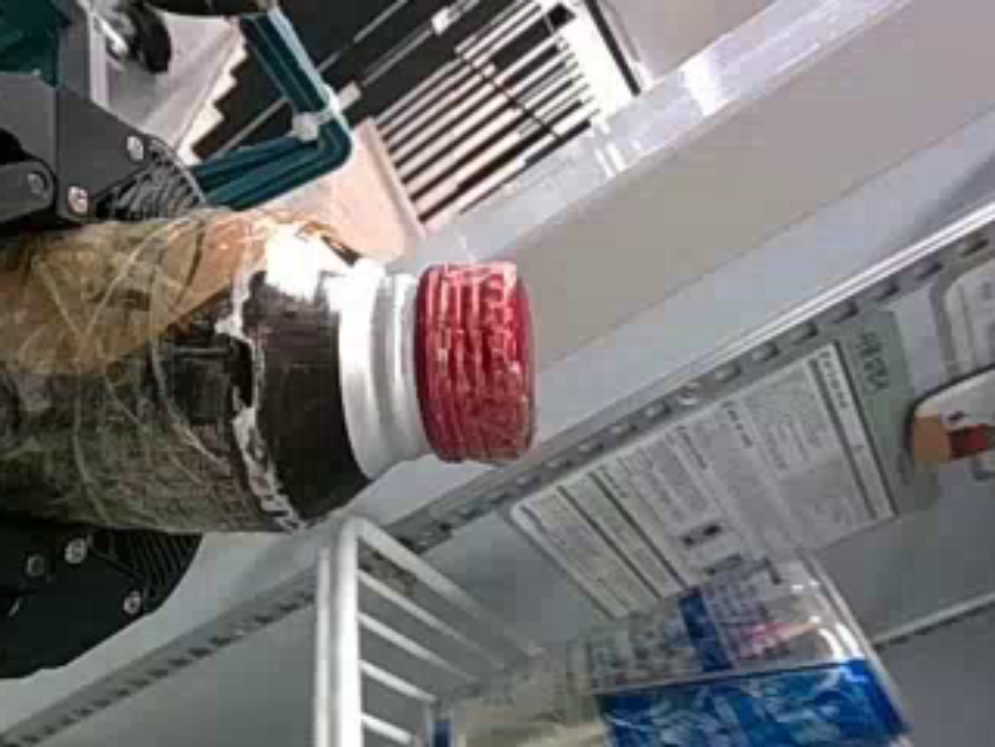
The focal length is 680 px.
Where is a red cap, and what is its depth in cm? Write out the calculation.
Location: (471, 303)
Opposite edges: (475, 266), (475, 459)
Size in pixels = 459 - 266 = 193 px
Real size ~ 3.5 cm
Distance from the camera = focal length * real size / size in pixels = 680 * 3.5 / 193 = 12.3 cm
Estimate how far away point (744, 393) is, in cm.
25.4
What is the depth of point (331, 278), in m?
0.12
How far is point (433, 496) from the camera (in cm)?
27.3
